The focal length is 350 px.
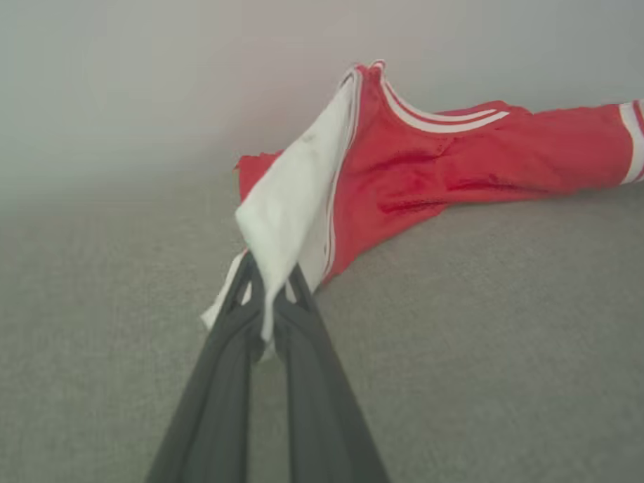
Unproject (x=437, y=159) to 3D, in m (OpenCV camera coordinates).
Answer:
(0.090, -0.065, 0.281)

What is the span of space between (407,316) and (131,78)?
1.217 feet

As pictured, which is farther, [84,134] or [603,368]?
[84,134]

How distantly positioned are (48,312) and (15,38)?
29.1cm

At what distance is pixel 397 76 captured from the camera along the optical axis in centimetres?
44.2

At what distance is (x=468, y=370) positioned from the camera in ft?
0.66

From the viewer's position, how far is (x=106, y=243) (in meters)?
0.25

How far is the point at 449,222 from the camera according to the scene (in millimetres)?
283

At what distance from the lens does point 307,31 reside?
371 mm

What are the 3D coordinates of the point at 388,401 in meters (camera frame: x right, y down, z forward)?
(0.034, 0.084, 0.185)

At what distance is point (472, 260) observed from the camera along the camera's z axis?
0.26 metres

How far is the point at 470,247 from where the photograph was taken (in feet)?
0.87

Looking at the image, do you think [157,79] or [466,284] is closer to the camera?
[466,284]

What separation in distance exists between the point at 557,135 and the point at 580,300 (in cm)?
12.8

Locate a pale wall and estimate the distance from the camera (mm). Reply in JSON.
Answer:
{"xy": [13, 76], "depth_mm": 315}

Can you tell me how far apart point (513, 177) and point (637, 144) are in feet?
0.31

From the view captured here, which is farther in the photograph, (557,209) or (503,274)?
(557,209)

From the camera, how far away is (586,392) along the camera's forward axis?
0.20m

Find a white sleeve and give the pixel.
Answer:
[287, 208]
